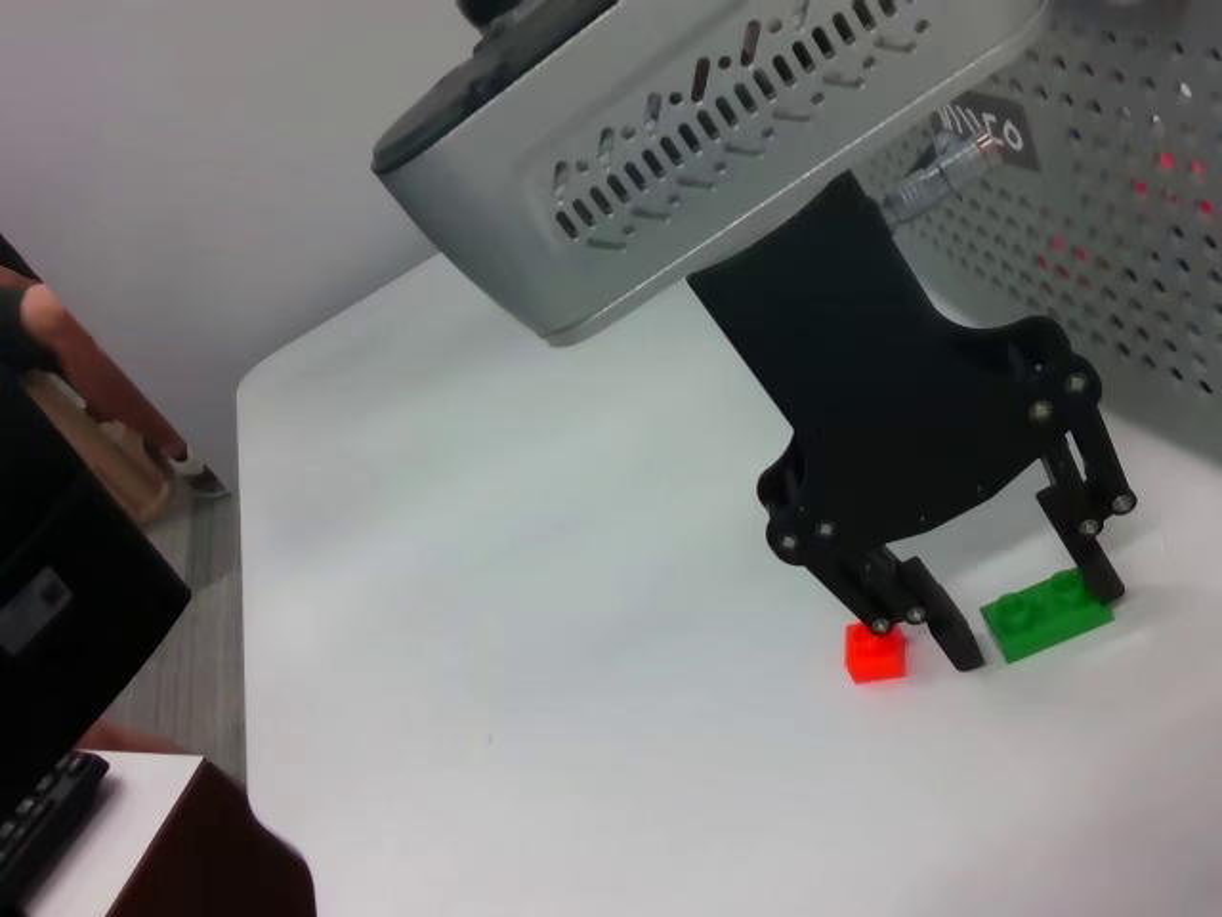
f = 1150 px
Question: The red block seen at column 879, row 650 width?
Answer: 0.017 m.

Question: At what distance from the camera does the green block seen at column 1043, row 612 appear?
Answer: 0.323 m.

